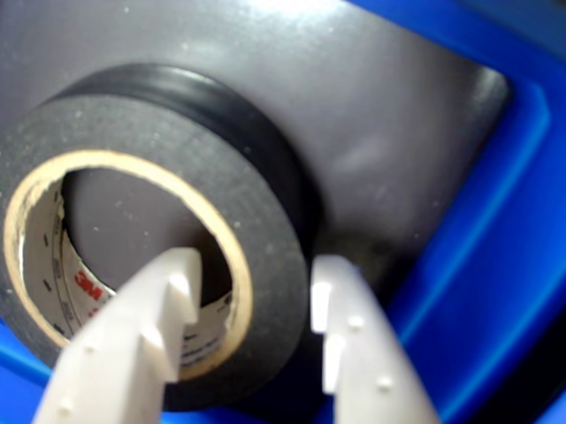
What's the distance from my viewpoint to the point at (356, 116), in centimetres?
~10.6 cm.
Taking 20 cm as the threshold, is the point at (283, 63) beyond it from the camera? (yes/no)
No.
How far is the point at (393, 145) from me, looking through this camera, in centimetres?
~10.9 cm.
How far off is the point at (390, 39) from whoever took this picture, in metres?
~0.096 m.
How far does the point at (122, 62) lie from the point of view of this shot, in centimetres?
~10.8 cm.
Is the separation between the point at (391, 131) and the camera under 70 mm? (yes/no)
No.
